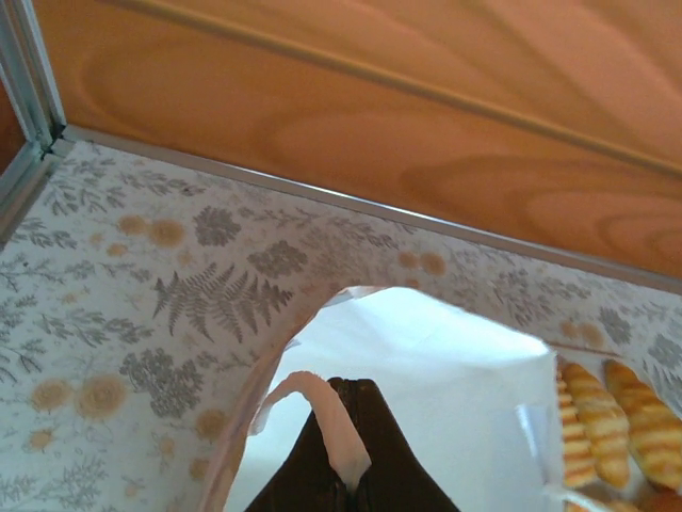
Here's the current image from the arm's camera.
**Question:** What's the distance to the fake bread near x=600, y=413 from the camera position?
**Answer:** The fake bread near x=600, y=413 lies at roughly 48.1 cm from the camera.

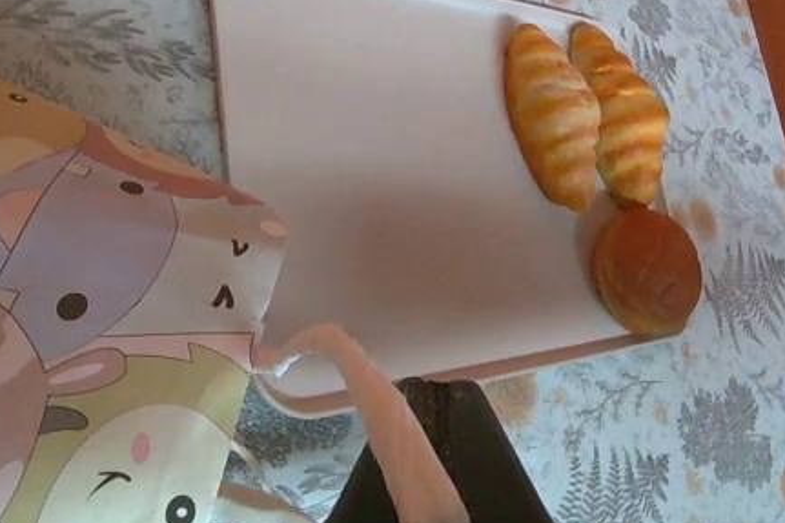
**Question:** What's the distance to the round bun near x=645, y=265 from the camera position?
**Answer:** The round bun near x=645, y=265 lies at roughly 50.1 cm from the camera.

